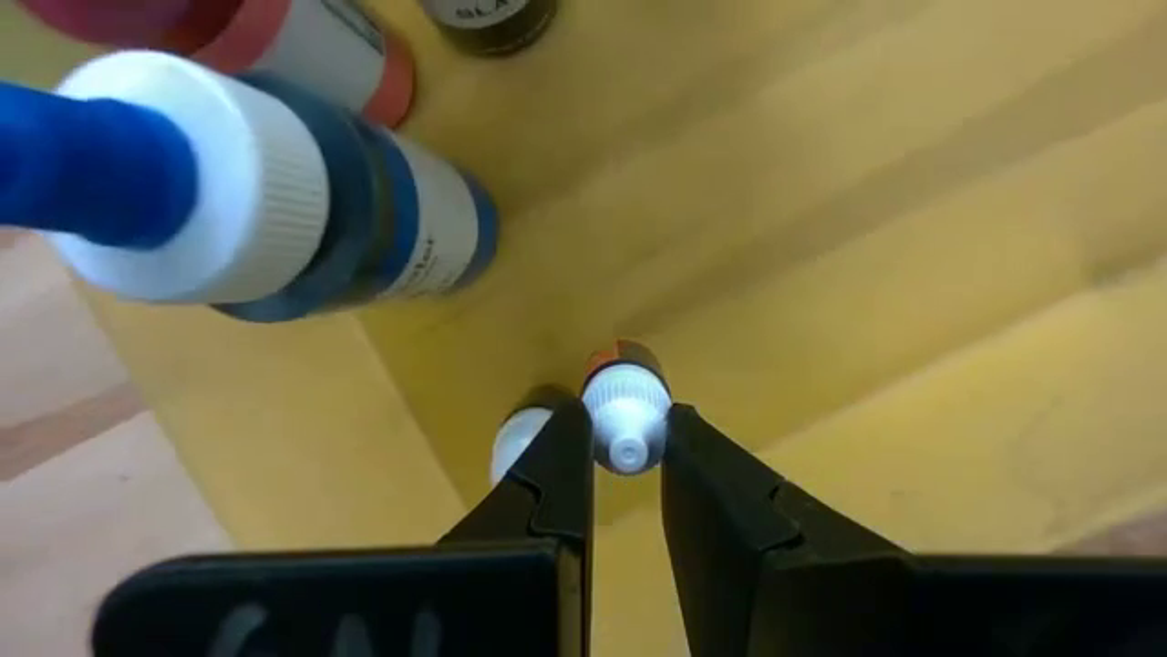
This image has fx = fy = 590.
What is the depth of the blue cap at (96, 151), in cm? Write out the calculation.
Actual size ≈ 1.3 cm
Edge pixels: (83, 236), (105, 99)
Apparent size = √((105 - 83)² + (236 - 99)²) = 139 px
Distance from the camera = focal length · actual size / apparent size = 590 · 1.3 / 139 = 5.5 cm
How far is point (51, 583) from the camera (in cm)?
18.3
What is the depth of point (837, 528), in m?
0.062
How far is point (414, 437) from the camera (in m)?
0.166
